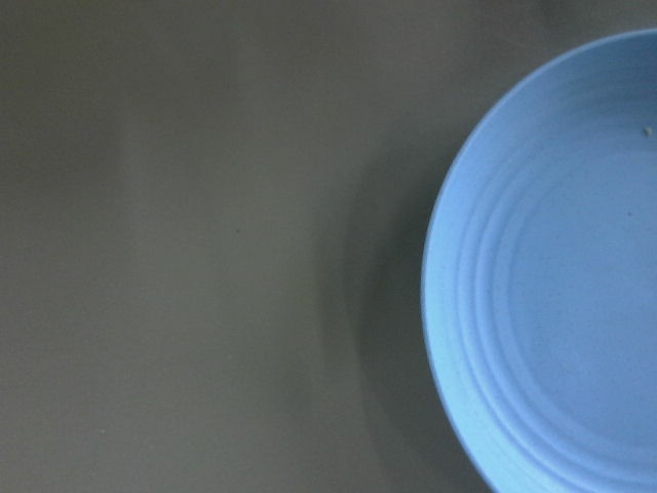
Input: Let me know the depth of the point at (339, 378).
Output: The point at (339, 378) lies at roughly 21 centimetres from the camera.
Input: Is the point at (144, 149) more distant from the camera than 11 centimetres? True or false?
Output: True.
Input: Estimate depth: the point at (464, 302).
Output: From where the picture was taken, the point at (464, 302) is about 21 centimetres away.
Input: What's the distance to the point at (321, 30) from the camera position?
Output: The camera's distance to the point at (321, 30) comes out to 23 centimetres.
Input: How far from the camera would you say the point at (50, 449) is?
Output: Looking through the camera, the point at (50, 449) is about 21 centimetres away.
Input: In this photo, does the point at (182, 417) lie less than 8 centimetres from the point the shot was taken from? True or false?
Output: False.
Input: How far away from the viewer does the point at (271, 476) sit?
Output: The range from the camera to the point at (271, 476) is 21 centimetres.
